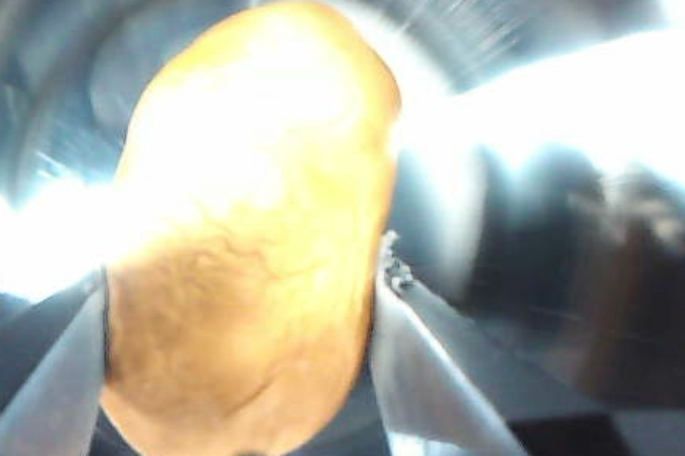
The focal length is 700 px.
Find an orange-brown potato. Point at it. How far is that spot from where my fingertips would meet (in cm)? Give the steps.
Where the fingertips would meet: pixel (239, 275), depth ≈ 13.4 cm
Orange-brown potato: pixel (250, 236), depth ≈ 11.6 cm
Ahead = object depth - fingertip depth = 11.6 - 13.4 = -1.8 cm
Right of the fingertips ≈ 0.2 cm
Down from the fingertips ≈ -1.0 cm
Distance = √(ahead² + right² + down²) = √((-1.8)² + 0.2² + (-1.0)²) = 2.1 cm
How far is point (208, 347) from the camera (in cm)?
11.6
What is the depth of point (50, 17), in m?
0.198
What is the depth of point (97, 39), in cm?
20.7
